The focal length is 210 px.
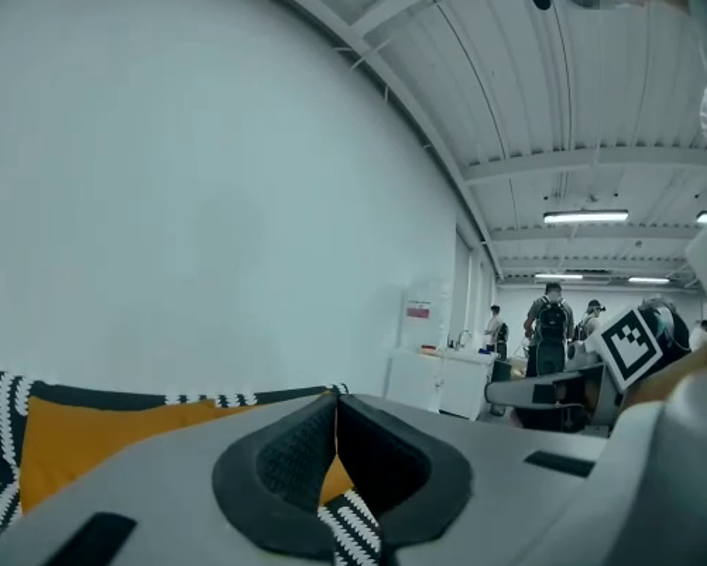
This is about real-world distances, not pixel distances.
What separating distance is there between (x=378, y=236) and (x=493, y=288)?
4.935m

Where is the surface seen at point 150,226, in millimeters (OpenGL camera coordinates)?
(-600, 173, -468)

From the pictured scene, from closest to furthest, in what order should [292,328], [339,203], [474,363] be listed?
[292,328], [339,203], [474,363]

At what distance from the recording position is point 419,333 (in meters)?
1.294

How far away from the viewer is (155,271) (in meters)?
0.486

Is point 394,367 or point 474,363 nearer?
point 394,367

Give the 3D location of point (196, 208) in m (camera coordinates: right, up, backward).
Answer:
(-0.506, 0.248, -0.572)

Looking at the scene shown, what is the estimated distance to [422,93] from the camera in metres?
1.473

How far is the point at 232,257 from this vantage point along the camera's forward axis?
669mm

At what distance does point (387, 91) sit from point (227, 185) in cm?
151.6

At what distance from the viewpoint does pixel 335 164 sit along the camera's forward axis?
1.035 meters

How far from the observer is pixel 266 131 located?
29.20 inches

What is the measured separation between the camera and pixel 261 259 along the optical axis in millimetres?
753

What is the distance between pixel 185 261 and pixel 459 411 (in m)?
2.385

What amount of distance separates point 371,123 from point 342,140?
1.410ft

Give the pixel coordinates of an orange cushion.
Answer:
[109, 431]

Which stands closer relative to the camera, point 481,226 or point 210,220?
point 210,220

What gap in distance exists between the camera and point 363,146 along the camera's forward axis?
3.990 feet
